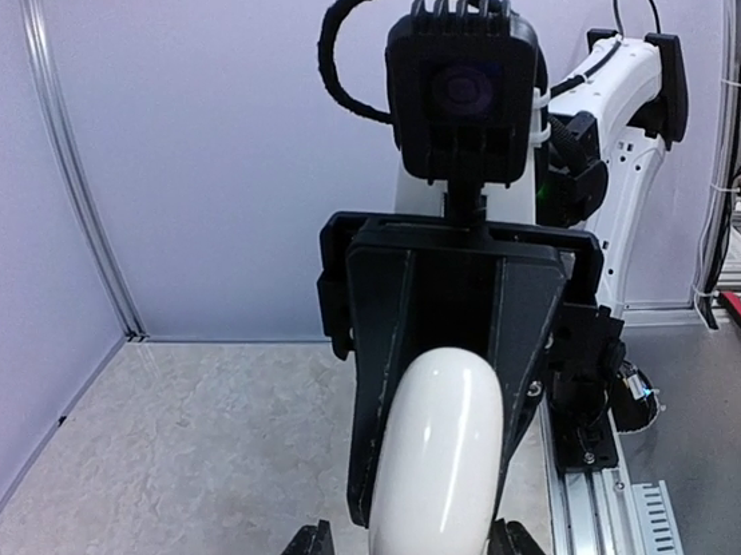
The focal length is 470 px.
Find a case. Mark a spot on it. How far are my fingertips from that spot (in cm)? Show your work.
Where the fingertips would meet: at (410, 543), depth ≈ 9.4 cm
Case: at (436, 476), depth ≈ 8.1 cm
Ahead = object depth - fingertip depth = 8.1 - 9.4 = -1.3 cm
Right of the fingertips ≈ 0.5 cm
Down from the fingertips ≈ -2.1 cm
Straight-line distance = √(ahead² + right² + down²) = √((-1.3)² + 0.5² + (-2.1)²) = 2.5 cm
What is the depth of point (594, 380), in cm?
46.8
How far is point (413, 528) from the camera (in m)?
0.077
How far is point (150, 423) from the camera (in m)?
0.590
